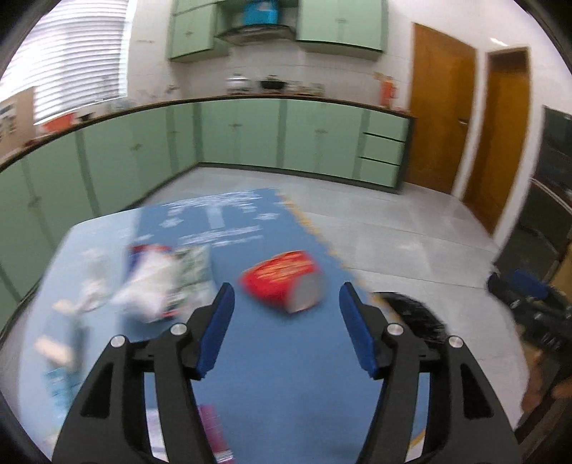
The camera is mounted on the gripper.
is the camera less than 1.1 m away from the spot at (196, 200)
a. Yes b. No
a

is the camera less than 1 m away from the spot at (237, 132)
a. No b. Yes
a

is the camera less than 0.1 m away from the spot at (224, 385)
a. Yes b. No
b

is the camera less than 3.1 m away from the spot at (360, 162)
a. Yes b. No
a

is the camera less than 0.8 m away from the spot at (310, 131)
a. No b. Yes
a

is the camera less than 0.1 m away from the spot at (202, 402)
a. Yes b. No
b

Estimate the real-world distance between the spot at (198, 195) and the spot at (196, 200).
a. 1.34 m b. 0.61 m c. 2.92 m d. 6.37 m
a

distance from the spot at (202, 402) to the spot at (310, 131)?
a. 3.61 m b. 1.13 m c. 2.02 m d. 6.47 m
c

